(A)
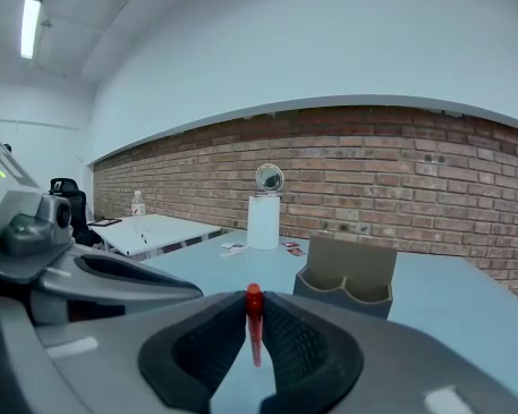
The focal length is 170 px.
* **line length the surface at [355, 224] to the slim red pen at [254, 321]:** 759 mm
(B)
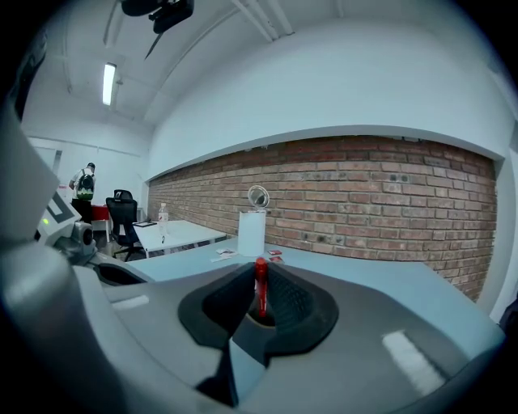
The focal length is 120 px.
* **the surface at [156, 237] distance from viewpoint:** 647 mm
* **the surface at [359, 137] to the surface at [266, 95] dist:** 638 mm
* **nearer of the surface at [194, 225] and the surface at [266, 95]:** the surface at [266, 95]
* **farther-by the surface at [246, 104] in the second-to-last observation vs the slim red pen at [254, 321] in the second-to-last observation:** 679 mm
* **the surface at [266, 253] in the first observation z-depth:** 631 mm
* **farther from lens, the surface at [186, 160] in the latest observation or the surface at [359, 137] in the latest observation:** the surface at [186, 160] in the latest observation
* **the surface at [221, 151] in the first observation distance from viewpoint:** 1019 mm
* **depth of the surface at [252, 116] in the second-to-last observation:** 911 mm
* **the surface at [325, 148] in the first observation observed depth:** 760 mm
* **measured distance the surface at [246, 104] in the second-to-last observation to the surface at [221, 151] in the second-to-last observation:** 335 mm
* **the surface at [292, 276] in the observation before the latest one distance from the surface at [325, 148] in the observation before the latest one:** 601 mm
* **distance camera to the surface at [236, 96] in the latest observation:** 794 mm
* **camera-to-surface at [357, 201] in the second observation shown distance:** 518 mm
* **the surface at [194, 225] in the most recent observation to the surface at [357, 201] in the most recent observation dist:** 1312 mm
